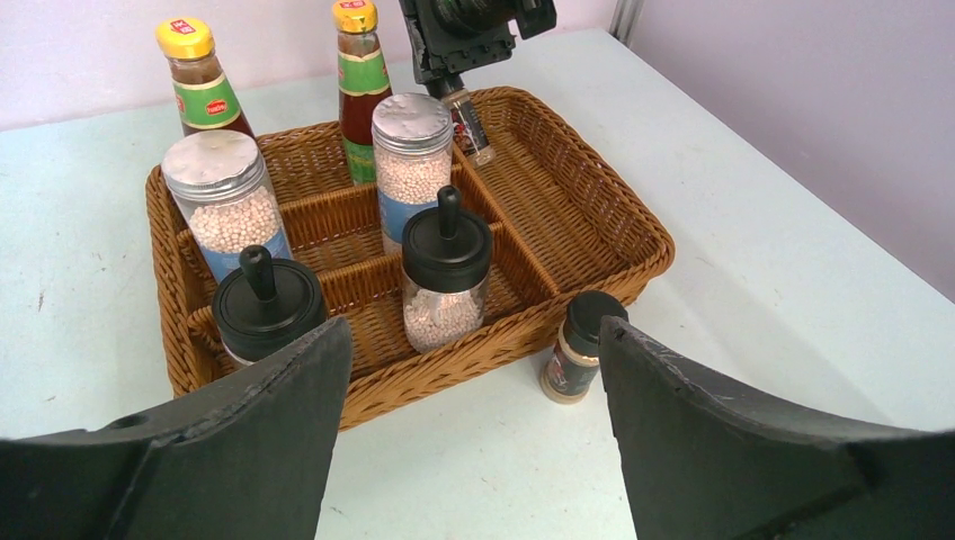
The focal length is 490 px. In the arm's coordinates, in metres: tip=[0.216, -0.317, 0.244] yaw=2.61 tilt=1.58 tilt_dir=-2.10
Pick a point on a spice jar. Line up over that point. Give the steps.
Spice jar: pixel (213, 163)
Going straight down, the gripper lands at: (442, 517)
Gap right in the picture ≈ -0.157 m
Gap up in the picture ≈ 0.160 m
Picture right, in the arm's axes = (cos(yaw), sin(yaw)) = (cos(2.61), sin(2.61)) = (-0.862, 0.507)
Picture up, in the arm's axes = (-sin(yaw), cos(yaw)) = (-0.507, -0.862)
Move = gap right × picture right + gap up × picture up = -0.157 × (-0.862, 0.507) + 0.160 × (-0.507, -0.862) = (0.054, -0.218) m
New position = tip + move = (0.216, -0.317) + (0.054, -0.218) = (0.270, -0.535) m
Length of the move = √(0.054² + (-0.218)²) = 0.225 m
Lined up already (within 0.02 m)? 0.225 ≥ 0.02, so no
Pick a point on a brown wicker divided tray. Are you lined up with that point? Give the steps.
Brown wicker divided tray: pixel (581, 239)
Going straight down, the gripper lands at: (442, 517)
Gap right in the picture ≈ 0.125 m
Gap up in the picture ≈ 0.255 m
Picture right, in the arm's axes = (cos(yaw), sin(yaw)) = (cos(2.61), sin(2.61)) = (-0.862, 0.507)
Picture up, in the arm's axes = (-sin(yaw), cos(yaw)) = (-0.507, -0.862)
Move = gap right × picture right + gap up × picture up = 0.125 × (-0.862, 0.507) + 0.255 × (-0.507, -0.862) = (-0.237, -0.156) m
New position = tip + move = (0.216, -0.317) + (-0.237, -0.156) = (-0.021, -0.473) m
Length of the move = √((-0.237)² + (-0.156)²) = 0.284 m
Lined up (within 0.02 m)? 0.284 ≥ 0.02, so no
